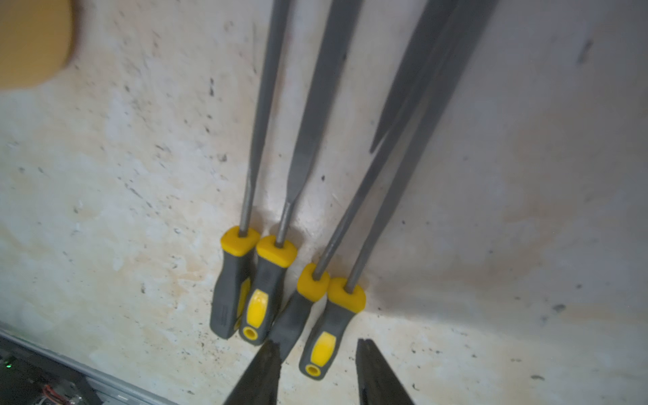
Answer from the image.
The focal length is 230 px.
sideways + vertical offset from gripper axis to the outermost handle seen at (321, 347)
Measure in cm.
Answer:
left 0 cm, then down 1 cm
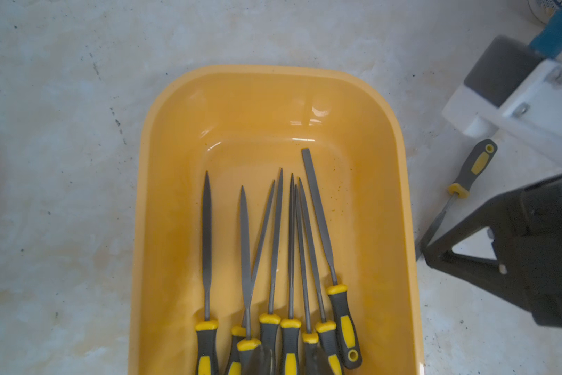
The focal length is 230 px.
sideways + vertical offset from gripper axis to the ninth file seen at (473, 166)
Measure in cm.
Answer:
right 18 cm, then up 3 cm
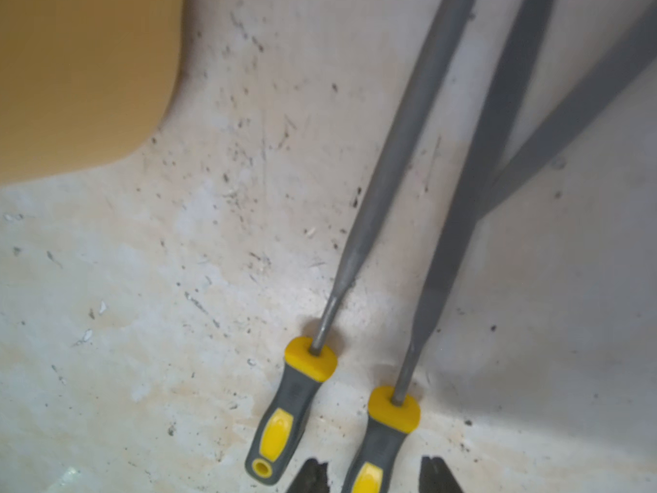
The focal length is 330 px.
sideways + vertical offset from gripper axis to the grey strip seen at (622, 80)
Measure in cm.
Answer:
right 5 cm, then up 9 cm
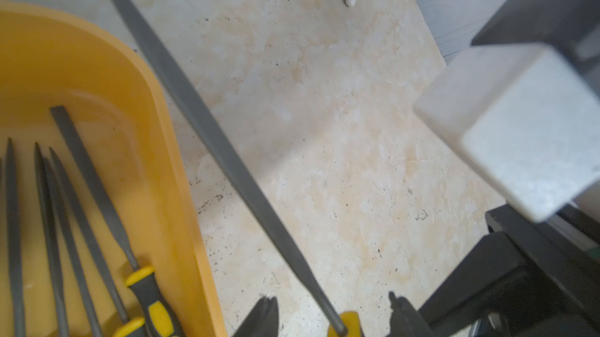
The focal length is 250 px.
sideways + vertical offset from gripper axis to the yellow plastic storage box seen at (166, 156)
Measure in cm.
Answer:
left 9 cm, then up 2 cm
